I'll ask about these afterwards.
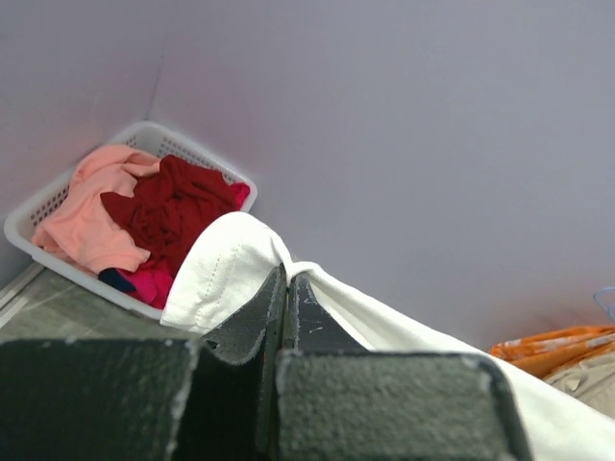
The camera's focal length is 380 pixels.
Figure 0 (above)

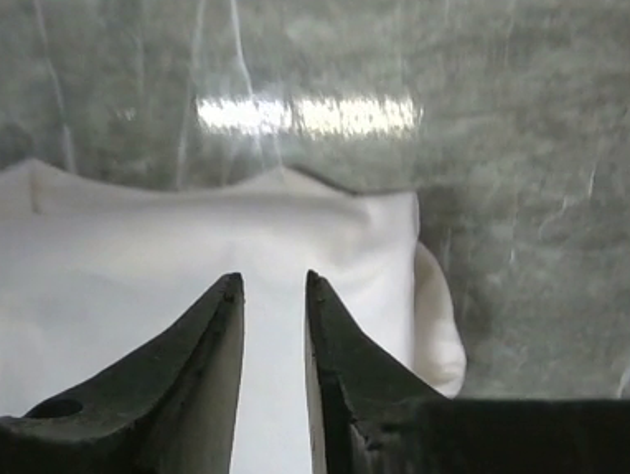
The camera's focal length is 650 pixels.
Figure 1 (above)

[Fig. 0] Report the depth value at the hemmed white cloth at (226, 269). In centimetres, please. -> 17.0 centimeters
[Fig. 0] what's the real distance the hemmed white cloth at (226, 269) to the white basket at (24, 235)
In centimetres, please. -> 47.7 centimeters
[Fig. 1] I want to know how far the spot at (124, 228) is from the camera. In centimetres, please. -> 29.8 centimeters
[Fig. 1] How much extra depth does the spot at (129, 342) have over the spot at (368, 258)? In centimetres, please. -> 7.7 centimeters
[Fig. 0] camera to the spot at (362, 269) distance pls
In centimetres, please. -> 82.6 centimeters
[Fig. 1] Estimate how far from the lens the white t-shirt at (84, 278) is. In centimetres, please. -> 31.3 centimeters
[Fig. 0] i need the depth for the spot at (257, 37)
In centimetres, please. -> 57.6 centimeters
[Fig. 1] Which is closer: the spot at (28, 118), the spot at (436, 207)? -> The spot at (436, 207)
